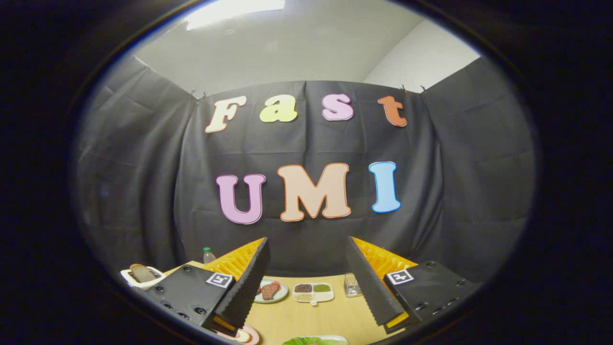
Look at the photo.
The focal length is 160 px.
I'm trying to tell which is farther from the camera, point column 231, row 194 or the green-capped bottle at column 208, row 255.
Point column 231, row 194
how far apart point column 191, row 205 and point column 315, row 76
Roughly 213.6 cm
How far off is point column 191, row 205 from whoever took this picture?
Roughly 69.9 cm
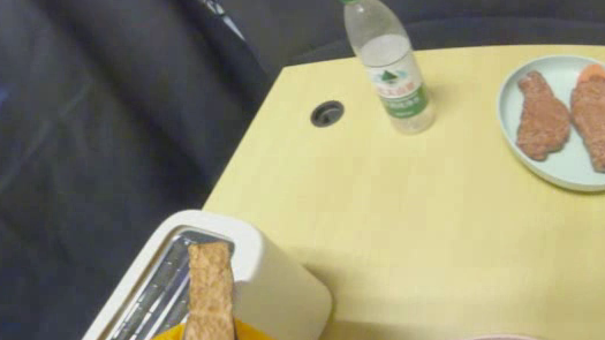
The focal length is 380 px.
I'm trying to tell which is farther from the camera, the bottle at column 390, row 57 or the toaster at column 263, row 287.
The bottle
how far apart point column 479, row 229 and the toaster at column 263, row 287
Roughly 22.7 cm
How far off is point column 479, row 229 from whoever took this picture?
Roughly 34.4 cm
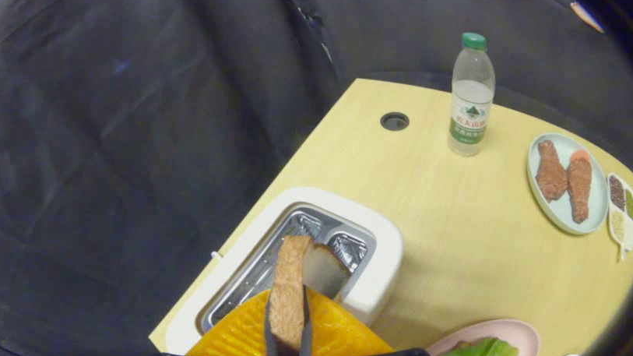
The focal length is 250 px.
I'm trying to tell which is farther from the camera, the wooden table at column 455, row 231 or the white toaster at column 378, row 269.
The wooden table
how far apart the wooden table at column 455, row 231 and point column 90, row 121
Roughly 62.3 cm
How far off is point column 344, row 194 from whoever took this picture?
Roughly 39.5 cm
